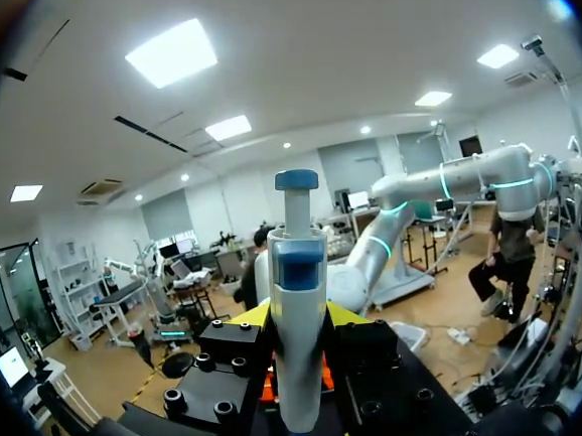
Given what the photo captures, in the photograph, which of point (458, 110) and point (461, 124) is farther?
point (461, 124)

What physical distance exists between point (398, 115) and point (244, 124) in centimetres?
317.3

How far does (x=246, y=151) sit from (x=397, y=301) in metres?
3.607

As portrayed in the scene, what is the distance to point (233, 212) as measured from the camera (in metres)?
5.245

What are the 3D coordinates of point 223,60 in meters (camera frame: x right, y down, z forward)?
(-0.589, -1.349, 1.401)

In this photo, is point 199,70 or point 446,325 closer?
point 446,325

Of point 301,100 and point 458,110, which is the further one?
point 458,110

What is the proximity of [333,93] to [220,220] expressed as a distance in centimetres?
399.0

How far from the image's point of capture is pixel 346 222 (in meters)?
4.993

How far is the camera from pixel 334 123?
3686 mm

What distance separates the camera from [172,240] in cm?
517.6

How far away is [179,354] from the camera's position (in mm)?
1349

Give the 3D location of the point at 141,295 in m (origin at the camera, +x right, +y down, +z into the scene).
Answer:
(-3.028, 1.531, 3.332)

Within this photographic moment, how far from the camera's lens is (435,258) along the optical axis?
221.1cm

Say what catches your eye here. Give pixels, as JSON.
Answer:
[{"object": "pipette", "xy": [295, 376]}]

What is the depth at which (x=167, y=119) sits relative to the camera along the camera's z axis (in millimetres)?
1974

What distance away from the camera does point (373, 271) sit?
0.483 metres

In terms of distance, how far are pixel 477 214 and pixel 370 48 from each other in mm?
4750
